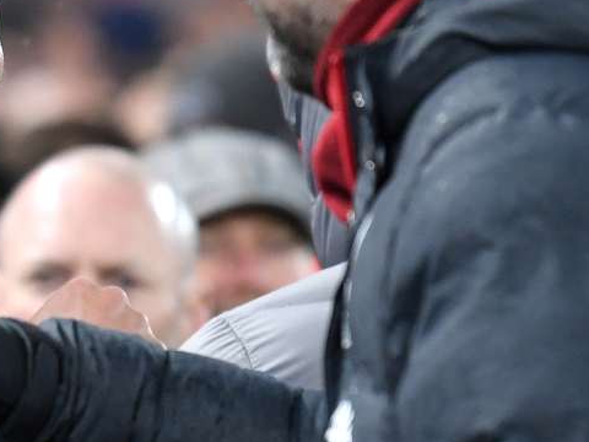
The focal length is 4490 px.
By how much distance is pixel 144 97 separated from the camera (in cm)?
2014

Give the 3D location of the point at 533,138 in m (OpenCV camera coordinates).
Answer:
(0.23, -0.08, 4.35)

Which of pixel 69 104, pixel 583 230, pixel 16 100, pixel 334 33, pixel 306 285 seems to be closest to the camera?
pixel 583 230

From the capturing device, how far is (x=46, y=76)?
71.4 feet

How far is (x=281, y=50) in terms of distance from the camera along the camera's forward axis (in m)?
5.31

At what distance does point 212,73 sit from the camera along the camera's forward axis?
50.8 feet

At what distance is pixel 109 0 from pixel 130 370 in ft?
66.6

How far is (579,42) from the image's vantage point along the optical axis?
14.8 feet

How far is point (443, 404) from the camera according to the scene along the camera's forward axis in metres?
4.26

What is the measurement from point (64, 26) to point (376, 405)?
19222mm

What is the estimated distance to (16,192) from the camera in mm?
10483

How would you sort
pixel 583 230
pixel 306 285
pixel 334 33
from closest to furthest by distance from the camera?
1. pixel 583 230
2. pixel 334 33
3. pixel 306 285

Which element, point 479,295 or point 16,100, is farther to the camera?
point 16,100

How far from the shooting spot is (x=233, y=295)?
11069mm

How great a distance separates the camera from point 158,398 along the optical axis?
17.5ft

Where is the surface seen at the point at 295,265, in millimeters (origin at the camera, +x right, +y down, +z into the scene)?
(1, 110, 11066)

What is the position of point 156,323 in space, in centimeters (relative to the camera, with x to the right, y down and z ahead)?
(-30, 22, 962)

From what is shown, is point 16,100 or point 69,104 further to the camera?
point 16,100

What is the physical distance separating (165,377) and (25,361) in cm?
31

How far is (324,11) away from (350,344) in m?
0.56

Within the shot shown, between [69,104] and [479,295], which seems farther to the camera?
[69,104]

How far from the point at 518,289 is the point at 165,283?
5.61 metres

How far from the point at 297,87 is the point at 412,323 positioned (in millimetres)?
912
